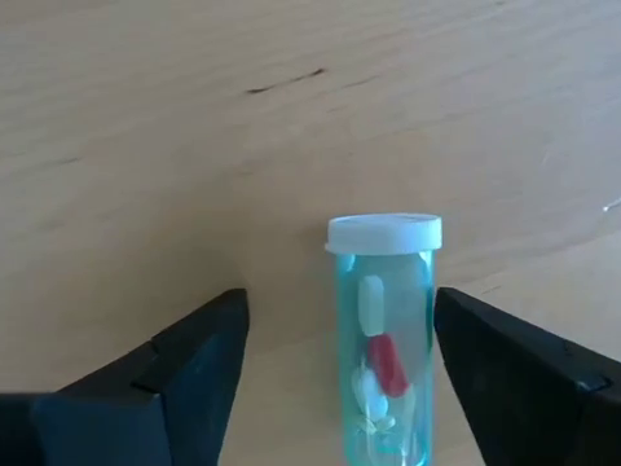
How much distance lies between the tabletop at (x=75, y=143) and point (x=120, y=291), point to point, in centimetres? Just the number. 3.8
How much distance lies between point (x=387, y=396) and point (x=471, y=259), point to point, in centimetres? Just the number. 4.7
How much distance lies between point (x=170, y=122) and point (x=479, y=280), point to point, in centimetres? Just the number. 9.5
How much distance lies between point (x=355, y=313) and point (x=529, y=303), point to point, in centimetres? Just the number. 6.1
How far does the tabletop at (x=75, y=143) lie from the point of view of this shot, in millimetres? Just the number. 98
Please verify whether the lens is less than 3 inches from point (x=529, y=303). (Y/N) N.
